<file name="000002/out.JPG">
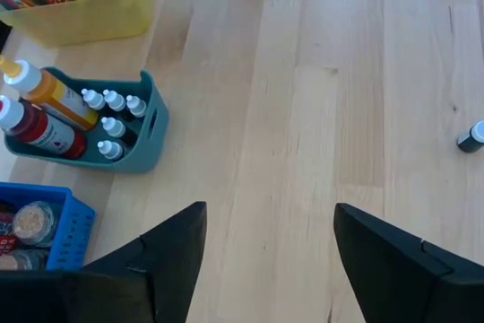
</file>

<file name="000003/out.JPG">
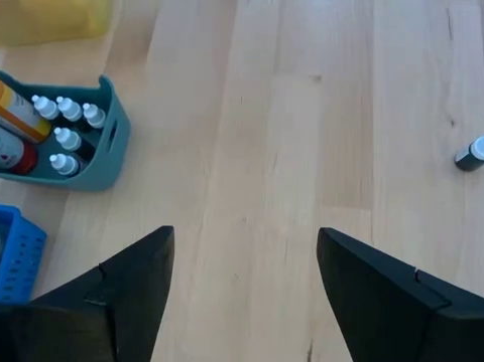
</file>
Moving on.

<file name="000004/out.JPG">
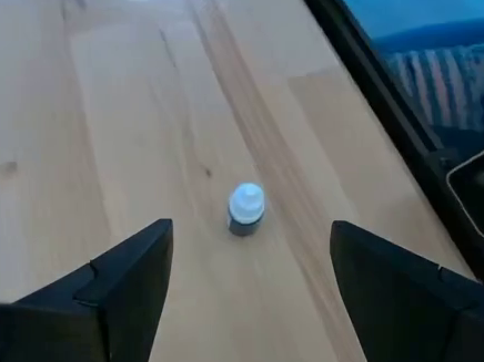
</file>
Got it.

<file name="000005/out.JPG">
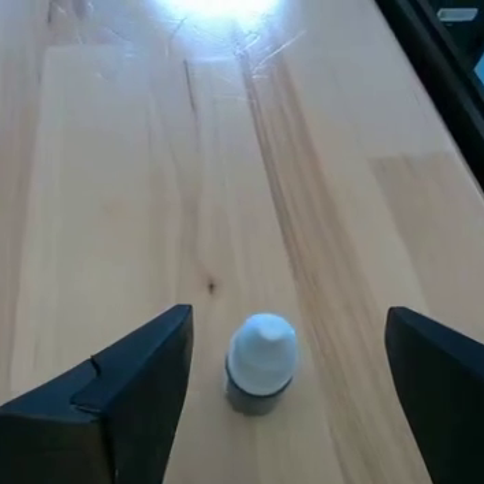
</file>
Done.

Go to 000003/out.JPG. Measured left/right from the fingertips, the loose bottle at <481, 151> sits 7.4 inches right.
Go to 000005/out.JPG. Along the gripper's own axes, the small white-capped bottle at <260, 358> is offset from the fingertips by 0.3 inches left, 0.2 inches down and 0.3 inches back.
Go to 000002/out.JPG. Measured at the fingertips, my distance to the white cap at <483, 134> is 9.2 inches.
